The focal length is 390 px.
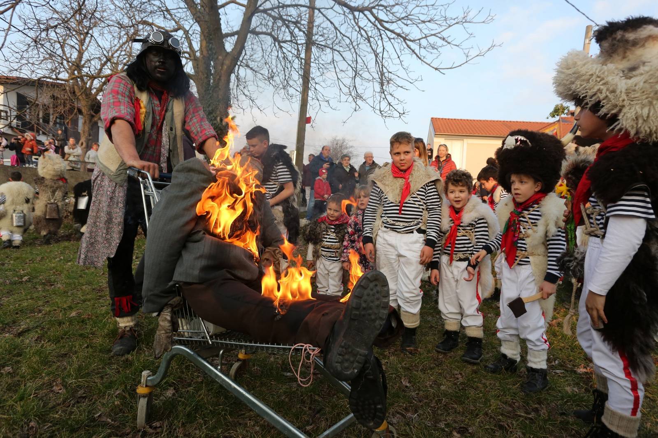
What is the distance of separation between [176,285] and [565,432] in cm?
282

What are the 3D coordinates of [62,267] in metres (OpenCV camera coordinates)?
(-4.65, 0.84, 6.84)

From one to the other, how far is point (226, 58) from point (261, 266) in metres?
7.70

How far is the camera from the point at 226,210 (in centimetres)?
244

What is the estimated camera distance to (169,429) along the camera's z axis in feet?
8.38

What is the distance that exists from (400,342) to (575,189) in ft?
7.51

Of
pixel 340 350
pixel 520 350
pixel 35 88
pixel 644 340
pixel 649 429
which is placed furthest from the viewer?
pixel 35 88

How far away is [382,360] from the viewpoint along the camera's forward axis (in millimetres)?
3736

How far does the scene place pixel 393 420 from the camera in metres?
2.77

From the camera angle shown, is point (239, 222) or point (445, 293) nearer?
point (239, 222)

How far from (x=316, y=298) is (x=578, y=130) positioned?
7.47 ft

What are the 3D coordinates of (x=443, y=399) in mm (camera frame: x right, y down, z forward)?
(910, 1437, 3121)

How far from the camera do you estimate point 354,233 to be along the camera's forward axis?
5.55 metres

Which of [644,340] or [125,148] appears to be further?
[125,148]

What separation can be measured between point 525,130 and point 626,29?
1501 millimetres

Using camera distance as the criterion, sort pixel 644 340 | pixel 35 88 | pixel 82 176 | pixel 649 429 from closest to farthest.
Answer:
1. pixel 644 340
2. pixel 649 429
3. pixel 35 88
4. pixel 82 176

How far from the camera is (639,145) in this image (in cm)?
215

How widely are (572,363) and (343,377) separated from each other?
342cm

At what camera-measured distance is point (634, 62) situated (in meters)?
2.24

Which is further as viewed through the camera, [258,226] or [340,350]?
[258,226]

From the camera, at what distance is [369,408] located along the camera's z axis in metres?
1.75

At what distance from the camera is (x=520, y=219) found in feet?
11.7

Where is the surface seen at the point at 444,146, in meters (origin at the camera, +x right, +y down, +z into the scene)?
(2.94, -1.85, 9.98)
